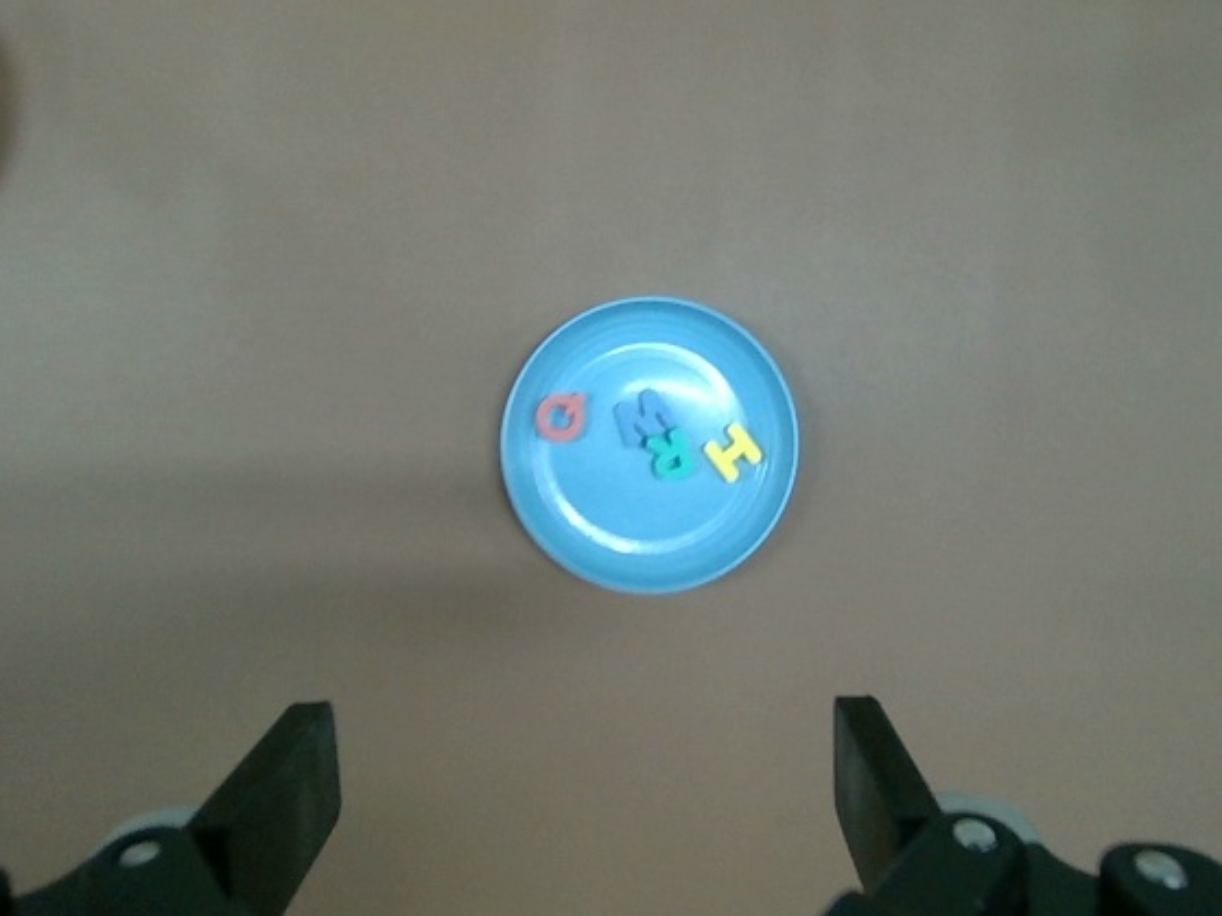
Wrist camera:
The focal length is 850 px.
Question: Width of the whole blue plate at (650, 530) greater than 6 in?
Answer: Yes.

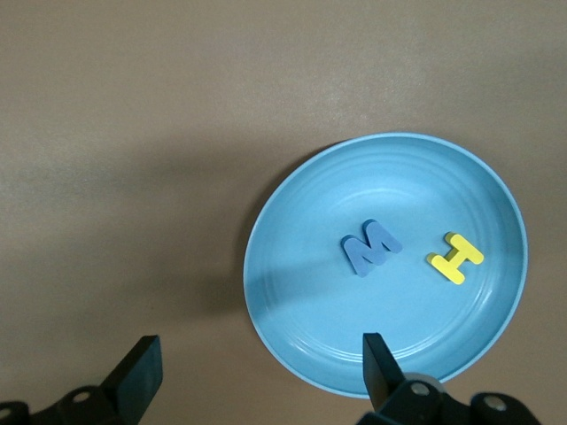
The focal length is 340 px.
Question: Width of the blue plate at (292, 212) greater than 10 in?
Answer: No.

